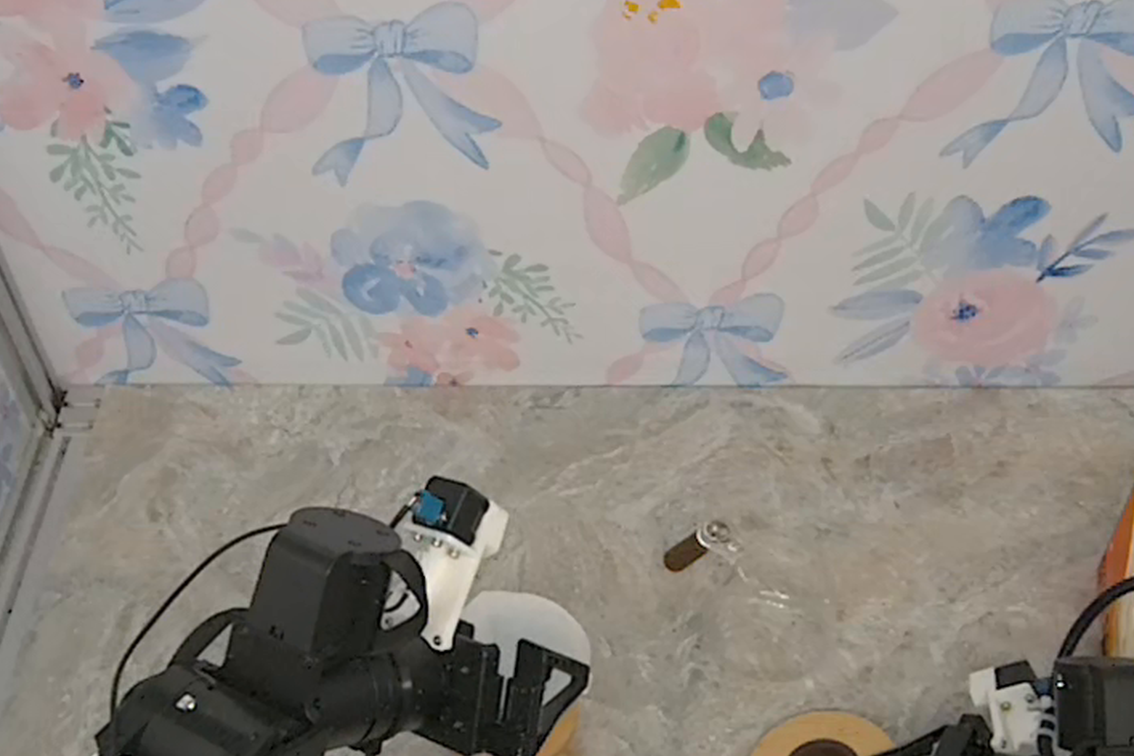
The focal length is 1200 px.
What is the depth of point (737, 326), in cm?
121.1
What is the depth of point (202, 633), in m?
0.589
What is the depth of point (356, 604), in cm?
58.4
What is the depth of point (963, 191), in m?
1.088
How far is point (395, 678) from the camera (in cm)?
63.9
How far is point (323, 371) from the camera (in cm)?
124.1
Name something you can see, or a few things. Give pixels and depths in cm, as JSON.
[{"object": "clear glass carafe wooden handle", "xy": [690, 544], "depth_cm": 100.8}]
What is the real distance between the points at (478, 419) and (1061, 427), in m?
0.591
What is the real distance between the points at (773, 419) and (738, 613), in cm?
25.1
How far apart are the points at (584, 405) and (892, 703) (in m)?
0.432
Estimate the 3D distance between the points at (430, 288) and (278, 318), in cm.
15.9
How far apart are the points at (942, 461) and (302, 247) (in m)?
0.655
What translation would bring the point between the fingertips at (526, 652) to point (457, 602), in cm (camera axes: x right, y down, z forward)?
-3.7, -3.8, -9.3
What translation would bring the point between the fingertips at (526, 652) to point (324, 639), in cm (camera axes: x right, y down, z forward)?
-9.4, -2.7, -18.5
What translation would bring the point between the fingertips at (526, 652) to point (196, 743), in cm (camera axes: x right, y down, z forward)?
-14.2, 1.5, -23.2
